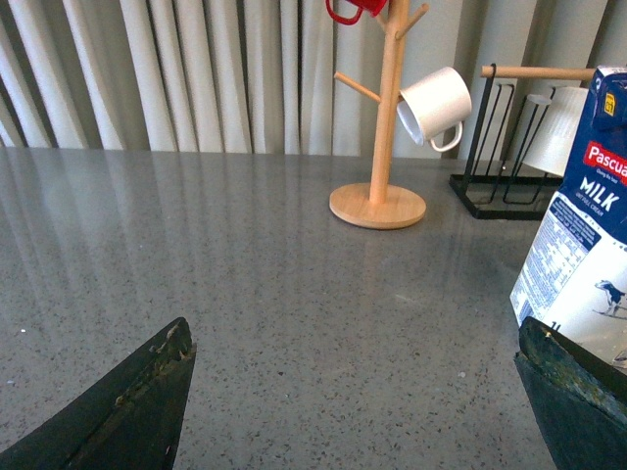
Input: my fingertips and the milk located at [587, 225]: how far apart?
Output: 236 mm
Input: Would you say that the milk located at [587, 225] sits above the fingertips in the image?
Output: yes
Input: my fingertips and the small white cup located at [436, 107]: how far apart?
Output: 391 mm
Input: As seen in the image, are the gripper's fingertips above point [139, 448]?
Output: yes
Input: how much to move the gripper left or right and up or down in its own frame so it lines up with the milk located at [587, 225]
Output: 174 mm right, then 51 mm down
